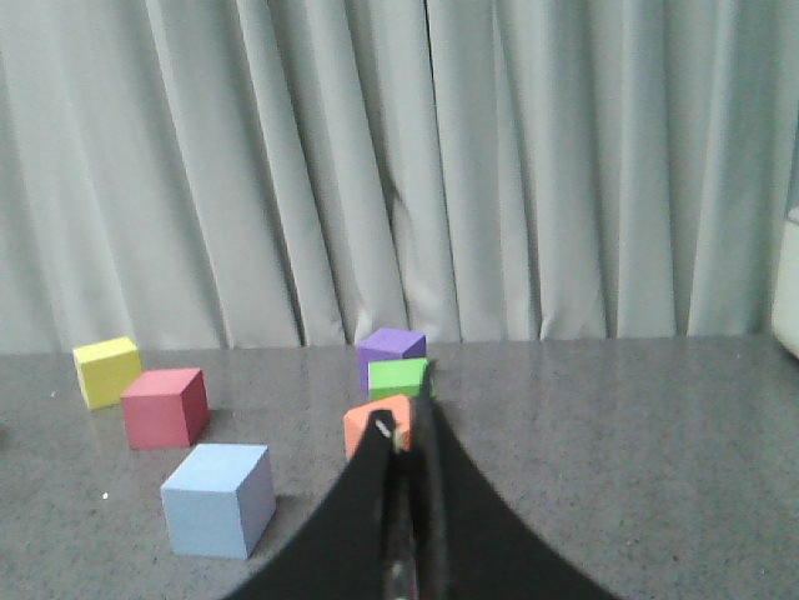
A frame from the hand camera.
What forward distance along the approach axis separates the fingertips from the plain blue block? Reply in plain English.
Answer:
Ignoring sideways offset, the plain blue block is ahead of the fingertips along the tool axis by 0.260 meters.
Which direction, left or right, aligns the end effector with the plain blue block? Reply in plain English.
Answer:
Horizontally, the plain blue block is offset from the gripper to the left.
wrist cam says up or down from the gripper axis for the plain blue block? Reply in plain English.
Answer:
In the camera picture, the jaws need to travel toward the plain blue block by going down.
